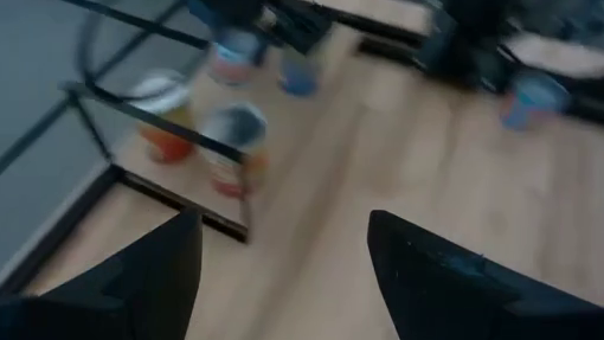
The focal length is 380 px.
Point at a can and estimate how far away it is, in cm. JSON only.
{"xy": [236, 124], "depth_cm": 39.6}
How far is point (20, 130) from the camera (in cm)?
171.0
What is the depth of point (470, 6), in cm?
54.4
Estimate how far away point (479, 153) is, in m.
0.552
